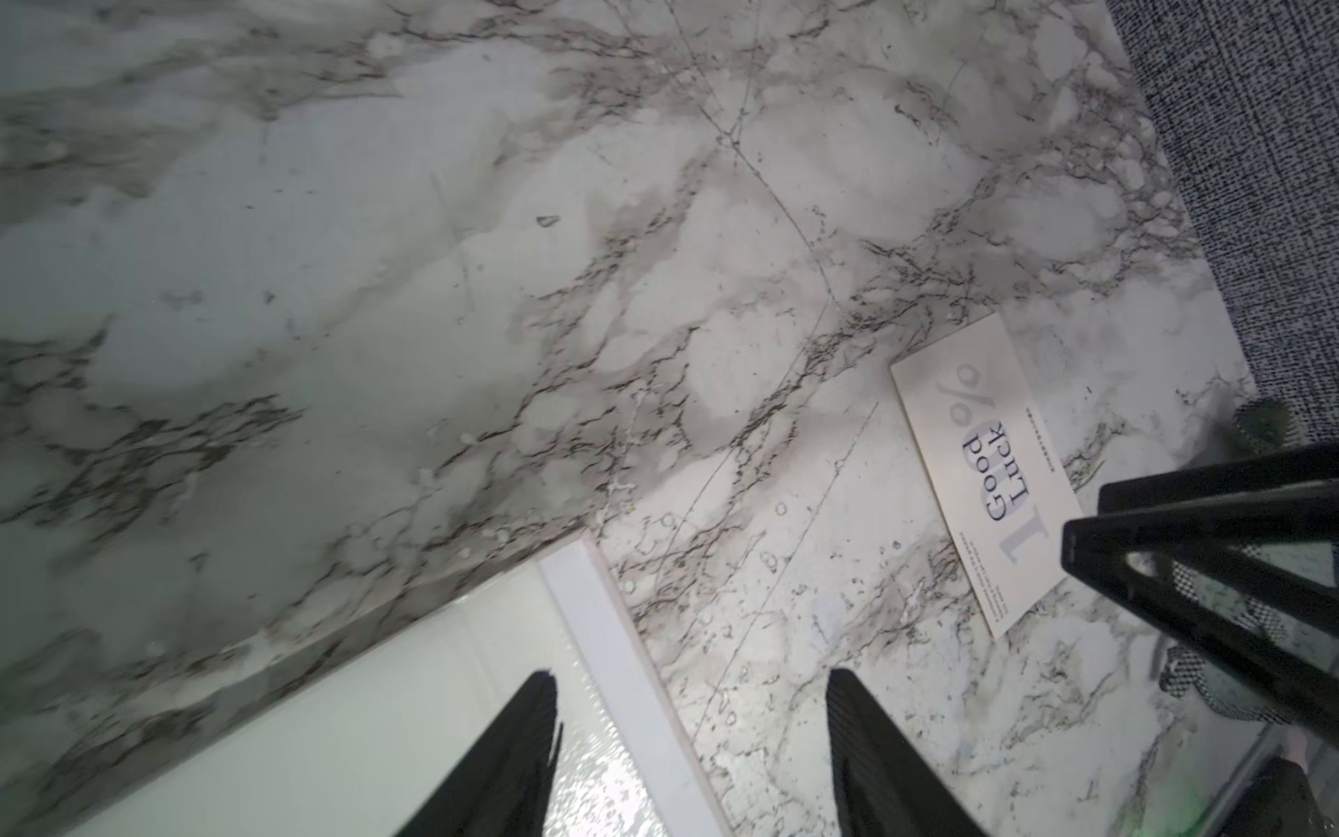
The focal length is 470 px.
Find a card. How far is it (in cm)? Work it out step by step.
Pixel: (1006, 498)
Opposite edges: (941, 339), (1045, 593)
Size in the image = √((1045 − 941)² + (593 − 339)²) = 274 px
True size ≈ 13.9 cm
Distance from the camera = focal length × true size / size in the image = 470 × 13.9 / 274 = 23.8 cm
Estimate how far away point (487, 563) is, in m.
0.166
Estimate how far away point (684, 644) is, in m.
0.184
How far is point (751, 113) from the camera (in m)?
0.220
